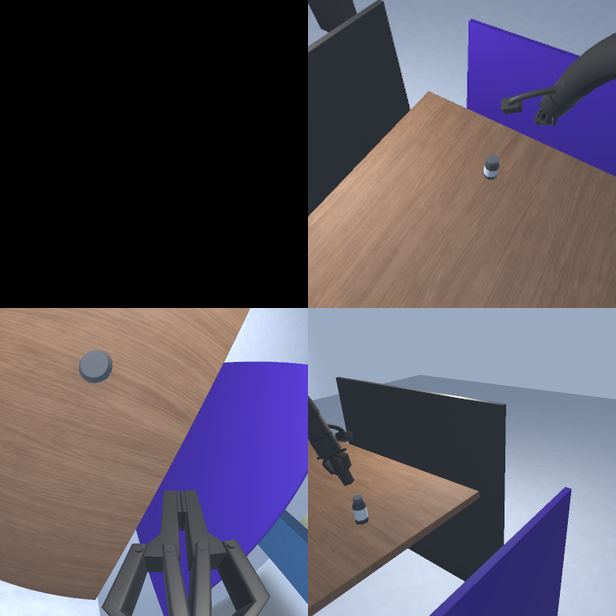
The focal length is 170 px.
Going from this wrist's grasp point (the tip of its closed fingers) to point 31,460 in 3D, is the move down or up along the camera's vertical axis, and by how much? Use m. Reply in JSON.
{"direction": "up", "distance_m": 0.031}

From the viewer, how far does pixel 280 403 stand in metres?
0.446

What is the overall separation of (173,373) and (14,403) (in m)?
0.275

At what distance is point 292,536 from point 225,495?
1.296m

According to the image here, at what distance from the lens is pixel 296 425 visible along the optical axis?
0.384m

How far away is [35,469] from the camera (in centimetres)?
27.0

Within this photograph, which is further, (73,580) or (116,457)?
(73,580)

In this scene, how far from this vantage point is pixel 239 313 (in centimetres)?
23.2

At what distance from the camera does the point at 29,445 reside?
9.81 inches

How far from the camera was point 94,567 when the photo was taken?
42.8cm

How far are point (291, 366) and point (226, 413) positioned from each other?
345 millimetres

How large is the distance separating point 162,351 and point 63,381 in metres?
0.165

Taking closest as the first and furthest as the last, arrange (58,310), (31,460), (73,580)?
(58,310) → (31,460) → (73,580)

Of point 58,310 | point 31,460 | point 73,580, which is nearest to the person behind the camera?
point 58,310

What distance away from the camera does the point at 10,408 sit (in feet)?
0.697

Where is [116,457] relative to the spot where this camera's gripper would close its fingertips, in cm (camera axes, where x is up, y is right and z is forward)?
(3.5, -8.4, 18.7)

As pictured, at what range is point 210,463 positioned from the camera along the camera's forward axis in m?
0.696

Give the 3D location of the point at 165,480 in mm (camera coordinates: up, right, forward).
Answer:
(-104, 67, 976)

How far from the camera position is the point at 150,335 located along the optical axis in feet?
0.748

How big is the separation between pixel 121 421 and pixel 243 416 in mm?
518

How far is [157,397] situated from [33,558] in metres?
0.527

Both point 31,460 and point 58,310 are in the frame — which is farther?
point 31,460

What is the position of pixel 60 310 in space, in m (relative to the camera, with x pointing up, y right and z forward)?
(0.235, -0.149, 0.169)

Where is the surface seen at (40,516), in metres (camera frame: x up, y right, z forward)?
(-0.118, -0.249, 0.312)

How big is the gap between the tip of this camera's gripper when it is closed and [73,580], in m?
0.566
